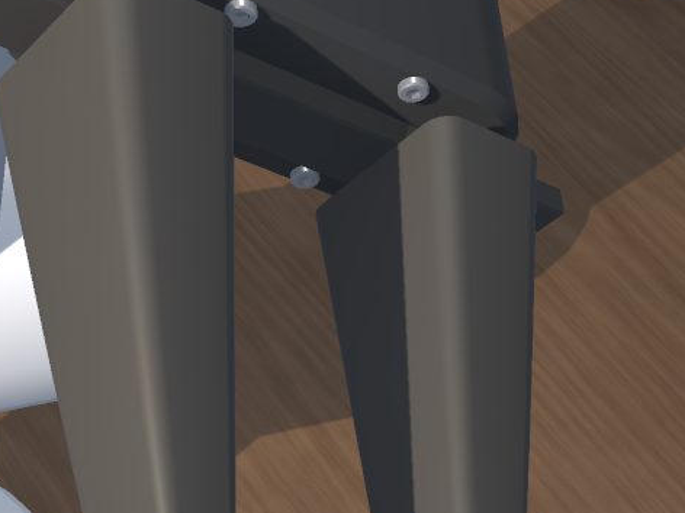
From the lens, the point at (x=309, y=209) is about 87.1 cm away.
From the lens, the point at (x=569, y=226) is about 88.9 cm away.
From the lens, the point at (x=585, y=452) is about 78.4 cm away.
From the lens, the point at (x=86, y=339) is about 24.5 cm away.
From the lens, the point at (x=128, y=164) is about 24.6 cm away.
From the lens, the point at (x=54, y=239) is about 25.5 cm away.
Seen from the camera, the point at (x=544, y=461) lies at a depth of 77.7 cm.
distance from the point at (x=544, y=461) to the point at (x=54, y=239) is roughly 54.3 cm
